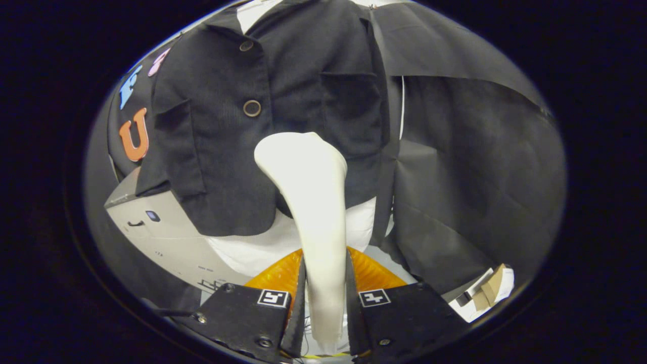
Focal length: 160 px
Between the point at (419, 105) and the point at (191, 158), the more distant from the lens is the point at (419, 105).
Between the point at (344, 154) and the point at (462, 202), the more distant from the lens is the point at (462, 202).
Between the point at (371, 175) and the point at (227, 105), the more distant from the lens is the point at (371, 175).
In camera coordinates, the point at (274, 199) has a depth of 22cm.
